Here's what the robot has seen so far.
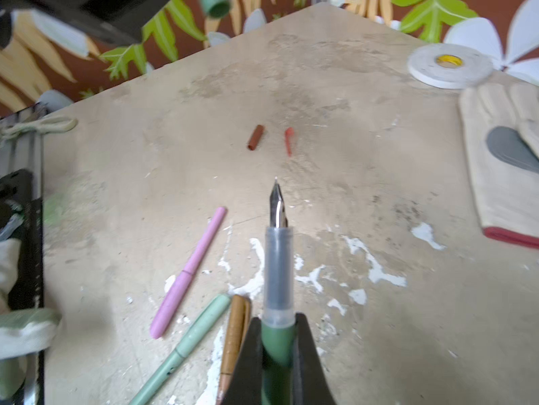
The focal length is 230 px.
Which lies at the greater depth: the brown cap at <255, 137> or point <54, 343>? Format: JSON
{"estimate": "brown cap at <255, 137>"}
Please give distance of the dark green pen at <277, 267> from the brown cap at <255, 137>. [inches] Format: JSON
{"estimate_in": 10.7}
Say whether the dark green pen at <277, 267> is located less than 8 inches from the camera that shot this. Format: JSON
{"estimate": true}
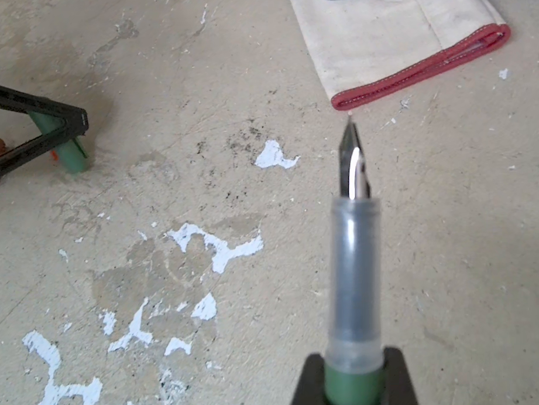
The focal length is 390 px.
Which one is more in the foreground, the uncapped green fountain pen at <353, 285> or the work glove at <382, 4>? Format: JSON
{"estimate": "uncapped green fountain pen"}
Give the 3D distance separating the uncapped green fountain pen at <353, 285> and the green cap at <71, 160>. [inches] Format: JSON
{"estimate_in": 11.5}
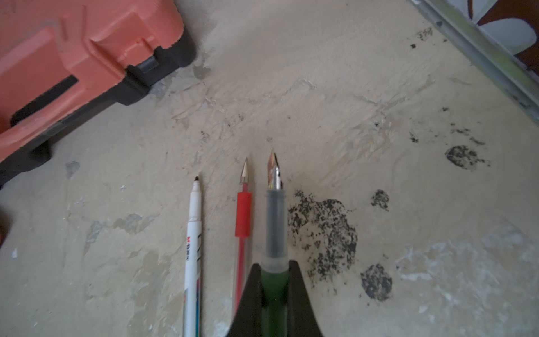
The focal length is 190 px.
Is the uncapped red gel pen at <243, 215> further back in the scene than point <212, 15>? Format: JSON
{"estimate": false}
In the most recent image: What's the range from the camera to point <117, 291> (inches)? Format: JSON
{"estimate_in": 5.8}
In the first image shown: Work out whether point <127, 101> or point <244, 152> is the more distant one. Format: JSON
{"estimate": "point <127, 101>"}
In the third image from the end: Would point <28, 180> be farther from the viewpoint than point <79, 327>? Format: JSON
{"estimate": true}
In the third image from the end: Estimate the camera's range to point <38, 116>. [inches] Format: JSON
{"estimate_in": 17.5}
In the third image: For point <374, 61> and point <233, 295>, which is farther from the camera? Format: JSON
{"estimate": "point <374, 61>"}
